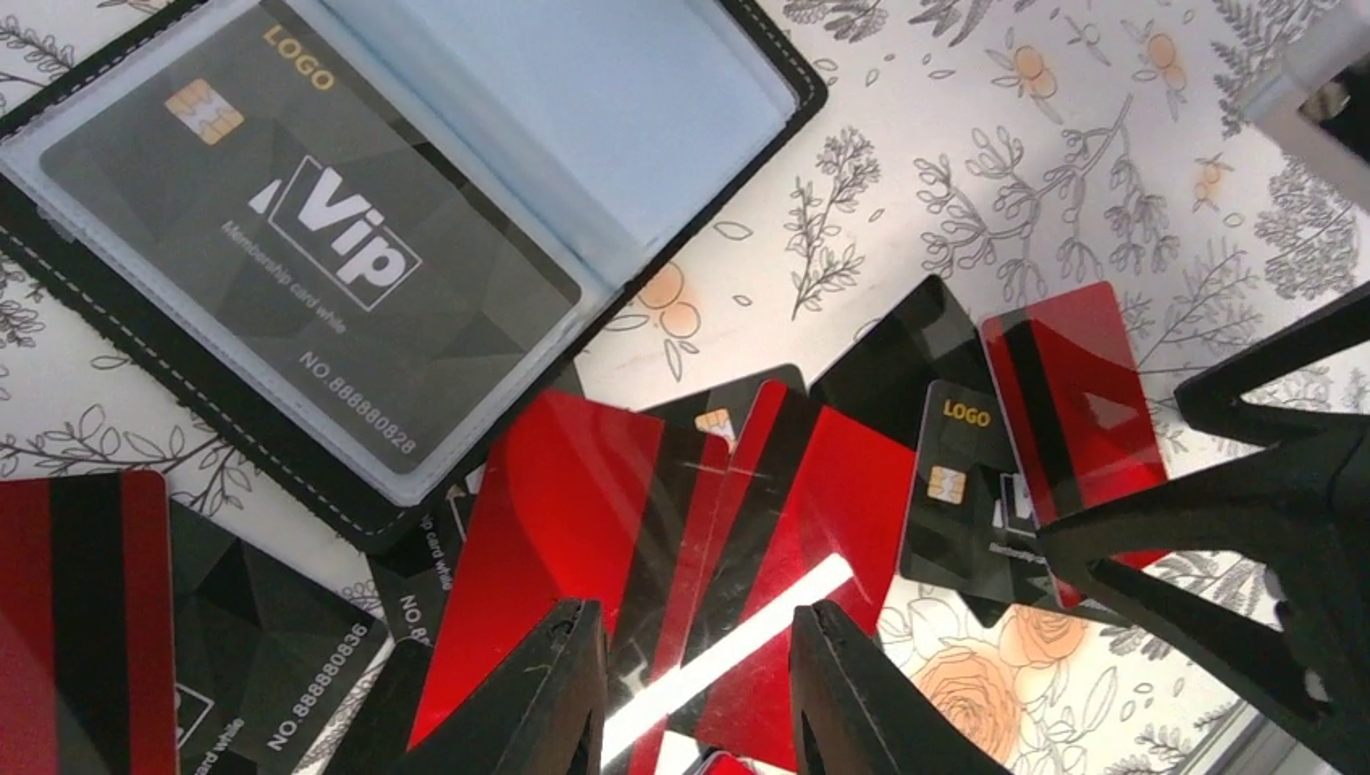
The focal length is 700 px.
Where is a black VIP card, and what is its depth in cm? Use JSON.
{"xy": [298, 217], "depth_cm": 13.5}
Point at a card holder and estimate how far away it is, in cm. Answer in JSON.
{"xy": [349, 197], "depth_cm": 13.8}
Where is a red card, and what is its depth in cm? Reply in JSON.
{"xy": [1071, 399], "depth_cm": 20.4}
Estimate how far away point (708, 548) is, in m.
0.166
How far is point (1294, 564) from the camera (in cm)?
11.3
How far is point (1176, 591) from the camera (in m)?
0.160
